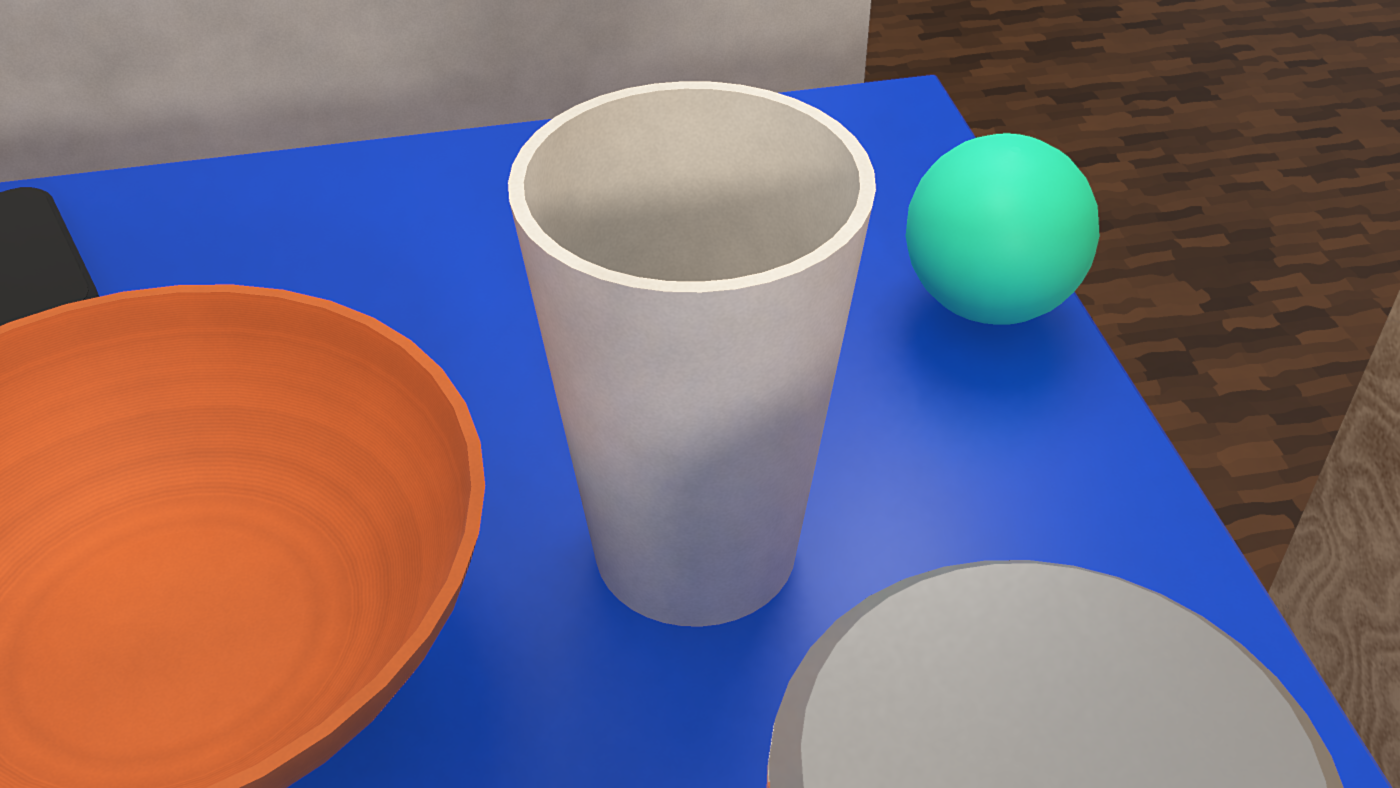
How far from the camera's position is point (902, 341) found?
1.328 ft

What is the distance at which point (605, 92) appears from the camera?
2.023 feet

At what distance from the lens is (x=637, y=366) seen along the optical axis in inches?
10.40

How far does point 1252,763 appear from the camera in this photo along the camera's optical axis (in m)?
0.178

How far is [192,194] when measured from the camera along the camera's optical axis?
1.509 ft

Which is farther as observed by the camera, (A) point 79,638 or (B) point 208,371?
(B) point 208,371

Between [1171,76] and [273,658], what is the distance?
183.8 centimetres

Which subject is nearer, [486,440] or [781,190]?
[781,190]

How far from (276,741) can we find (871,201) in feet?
0.557

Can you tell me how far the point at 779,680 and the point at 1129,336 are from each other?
51.01 inches

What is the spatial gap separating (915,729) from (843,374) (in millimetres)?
219

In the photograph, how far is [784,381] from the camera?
0.273m

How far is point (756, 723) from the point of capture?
311 millimetres

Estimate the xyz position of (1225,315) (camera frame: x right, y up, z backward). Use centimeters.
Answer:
(58.3, 8.7, -155.2)

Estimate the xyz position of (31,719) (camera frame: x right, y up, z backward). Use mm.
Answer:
(-147, -72, -308)

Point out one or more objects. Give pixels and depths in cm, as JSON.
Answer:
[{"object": "cup", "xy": [687, 361], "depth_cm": 26.1}]

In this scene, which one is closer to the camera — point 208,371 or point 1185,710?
point 1185,710

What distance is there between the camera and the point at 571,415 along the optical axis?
0.293m
